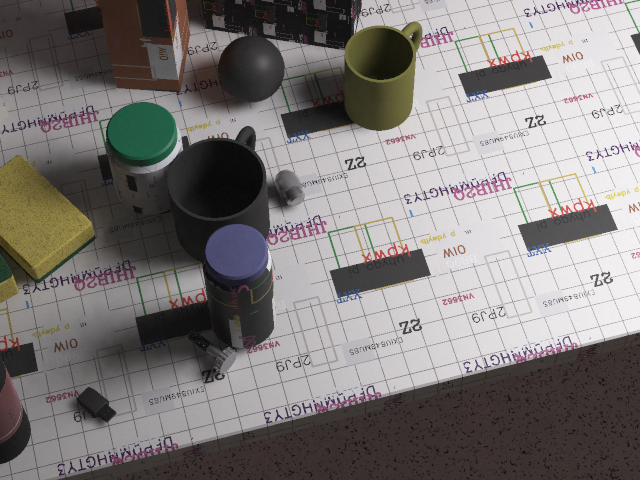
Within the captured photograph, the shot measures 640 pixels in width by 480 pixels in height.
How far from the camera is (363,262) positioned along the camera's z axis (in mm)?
1424

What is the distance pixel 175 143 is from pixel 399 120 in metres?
0.241

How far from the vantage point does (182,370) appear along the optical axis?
4.491 ft

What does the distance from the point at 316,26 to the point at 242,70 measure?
0.351ft

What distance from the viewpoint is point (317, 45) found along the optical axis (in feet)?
5.100

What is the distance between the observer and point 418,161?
1.482m

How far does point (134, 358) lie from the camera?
1376mm

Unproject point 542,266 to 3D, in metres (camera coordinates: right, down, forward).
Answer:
(0.211, 0.025, 1.420)

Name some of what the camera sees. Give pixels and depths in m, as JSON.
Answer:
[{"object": "jar", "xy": [142, 155], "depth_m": 1.371}, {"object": "plug", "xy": [289, 187], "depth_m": 1.446}]

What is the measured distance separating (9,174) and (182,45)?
222 mm

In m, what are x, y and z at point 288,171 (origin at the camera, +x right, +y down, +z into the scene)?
(-0.030, -0.066, 1.451)

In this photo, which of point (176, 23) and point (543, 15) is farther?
point (543, 15)

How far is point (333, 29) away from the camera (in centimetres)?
152.6

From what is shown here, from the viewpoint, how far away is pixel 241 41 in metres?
1.480

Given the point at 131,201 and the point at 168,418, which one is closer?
the point at 168,418

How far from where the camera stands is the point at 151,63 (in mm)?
1489

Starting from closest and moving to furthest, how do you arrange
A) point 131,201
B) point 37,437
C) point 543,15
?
point 37,437
point 131,201
point 543,15

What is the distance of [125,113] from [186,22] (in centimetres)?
18.0
